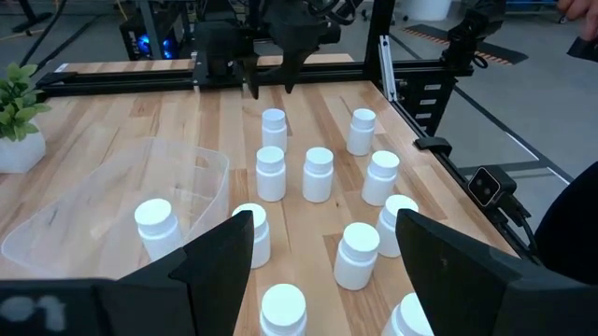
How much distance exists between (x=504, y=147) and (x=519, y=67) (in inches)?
68.34

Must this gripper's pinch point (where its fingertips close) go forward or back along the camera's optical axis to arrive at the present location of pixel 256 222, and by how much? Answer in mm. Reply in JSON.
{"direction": "forward", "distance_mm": 197}

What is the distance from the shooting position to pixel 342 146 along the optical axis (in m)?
0.54

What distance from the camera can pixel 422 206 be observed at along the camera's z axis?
42.8 centimetres

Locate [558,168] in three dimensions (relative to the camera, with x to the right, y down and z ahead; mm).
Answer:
(1634, -17, 1901)

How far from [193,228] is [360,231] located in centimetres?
17.3

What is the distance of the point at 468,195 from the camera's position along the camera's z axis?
0.44 metres

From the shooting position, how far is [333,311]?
31.0 centimetres

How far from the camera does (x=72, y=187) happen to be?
1.425 feet

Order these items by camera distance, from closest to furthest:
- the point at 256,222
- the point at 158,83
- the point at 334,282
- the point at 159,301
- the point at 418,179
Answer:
the point at 159,301, the point at 256,222, the point at 334,282, the point at 418,179, the point at 158,83

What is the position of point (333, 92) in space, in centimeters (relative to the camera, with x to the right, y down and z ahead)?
(7.5, -18.2, 70.6)

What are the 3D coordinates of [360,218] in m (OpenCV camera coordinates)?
(0.079, 0.064, 0.407)

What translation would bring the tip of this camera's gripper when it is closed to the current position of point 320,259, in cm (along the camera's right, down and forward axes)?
(1.2, 8.5, 24.8)

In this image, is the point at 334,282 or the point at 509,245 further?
the point at 509,245

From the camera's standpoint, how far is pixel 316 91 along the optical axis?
703 millimetres

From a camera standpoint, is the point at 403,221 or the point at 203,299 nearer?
the point at 203,299

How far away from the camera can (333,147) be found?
1.744ft

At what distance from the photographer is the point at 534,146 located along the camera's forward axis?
2.09 metres

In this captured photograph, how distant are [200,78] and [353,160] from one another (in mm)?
412

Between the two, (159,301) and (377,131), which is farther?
(377,131)

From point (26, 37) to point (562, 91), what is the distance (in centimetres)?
557.3

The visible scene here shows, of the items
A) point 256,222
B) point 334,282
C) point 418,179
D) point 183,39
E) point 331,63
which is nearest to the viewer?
point 256,222

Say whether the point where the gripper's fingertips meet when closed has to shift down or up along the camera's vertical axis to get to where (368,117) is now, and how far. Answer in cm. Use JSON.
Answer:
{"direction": "up", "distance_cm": 10.4}

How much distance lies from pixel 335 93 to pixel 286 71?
11.15 inches

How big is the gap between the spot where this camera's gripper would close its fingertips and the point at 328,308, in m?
0.24

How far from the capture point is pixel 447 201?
0.44m

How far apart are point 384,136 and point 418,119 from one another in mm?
350
